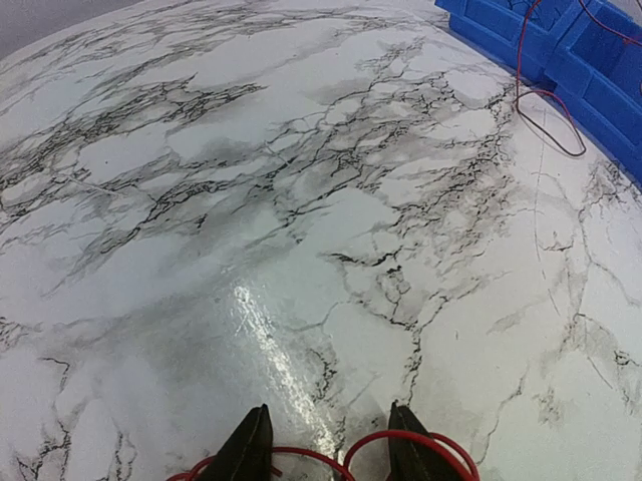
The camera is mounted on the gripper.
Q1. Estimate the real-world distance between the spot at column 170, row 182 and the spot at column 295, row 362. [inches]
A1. Straight line: 4.1 inches.

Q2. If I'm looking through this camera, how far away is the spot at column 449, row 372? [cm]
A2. The camera is 11.5 centimetres from the spot at column 449, row 372.

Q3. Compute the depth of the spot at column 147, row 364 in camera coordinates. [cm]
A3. The depth is 10.5 centimetres.

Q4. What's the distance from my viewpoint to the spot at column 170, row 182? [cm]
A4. 15.1 centimetres from the camera.

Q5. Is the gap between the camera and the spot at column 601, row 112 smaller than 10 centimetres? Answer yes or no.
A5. No

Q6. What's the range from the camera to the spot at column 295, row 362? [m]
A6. Approximately 0.113 metres.

